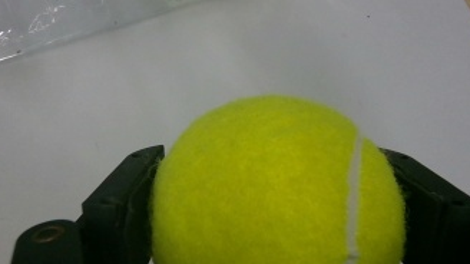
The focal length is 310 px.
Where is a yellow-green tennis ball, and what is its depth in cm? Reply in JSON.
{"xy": [280, 234], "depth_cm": 5.9}
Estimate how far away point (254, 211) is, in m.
0.061
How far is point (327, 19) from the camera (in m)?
0.232
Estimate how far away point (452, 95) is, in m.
0.231
